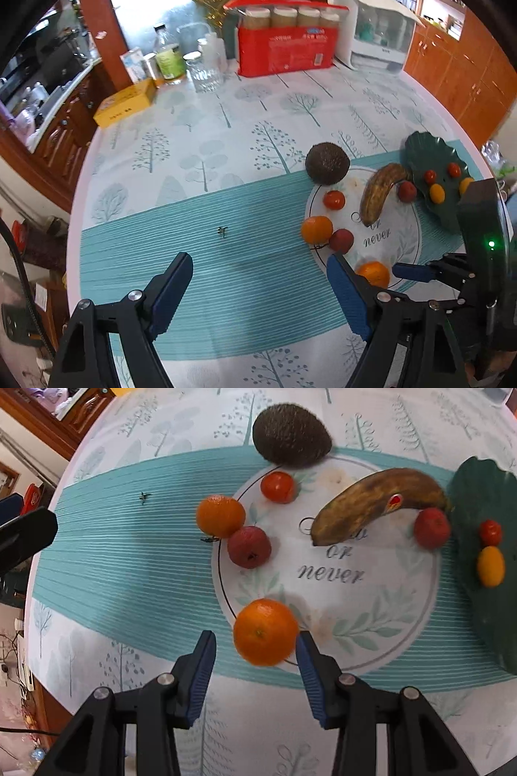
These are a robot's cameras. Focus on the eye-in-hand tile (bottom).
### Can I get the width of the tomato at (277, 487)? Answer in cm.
about 3.2 cm

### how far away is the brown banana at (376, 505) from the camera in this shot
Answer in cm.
about 14.5 cm

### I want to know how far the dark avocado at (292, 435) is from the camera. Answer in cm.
about 15.2 cm

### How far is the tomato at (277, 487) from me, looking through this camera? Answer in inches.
about 6.8 in

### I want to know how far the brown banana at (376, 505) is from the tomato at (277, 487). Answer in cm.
about 8.0 cm

